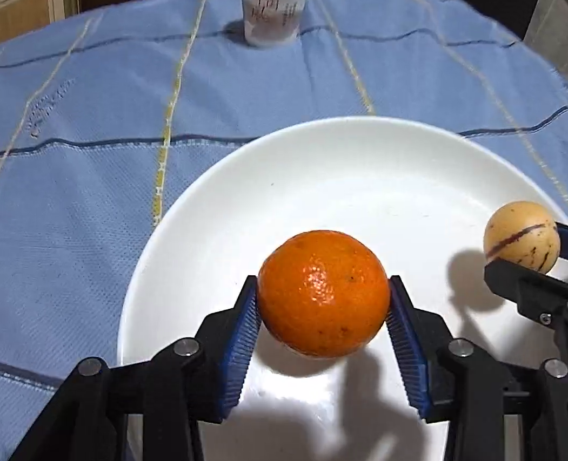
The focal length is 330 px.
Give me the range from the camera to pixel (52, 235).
Depth: 169 millimeters.

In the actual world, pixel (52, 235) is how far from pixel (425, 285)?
Somewhere around 217 millimeters.

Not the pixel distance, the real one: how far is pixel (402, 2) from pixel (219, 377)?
482 millimeters

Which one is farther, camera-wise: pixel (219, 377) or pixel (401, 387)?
Pixel (401, 387) is the more distant one.

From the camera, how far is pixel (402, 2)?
About 358 millimeters.

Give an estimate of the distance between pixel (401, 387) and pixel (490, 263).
70 millimeters or so.

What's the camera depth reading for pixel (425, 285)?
Close to 161 millimeters.

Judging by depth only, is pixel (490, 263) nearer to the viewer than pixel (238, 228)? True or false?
True

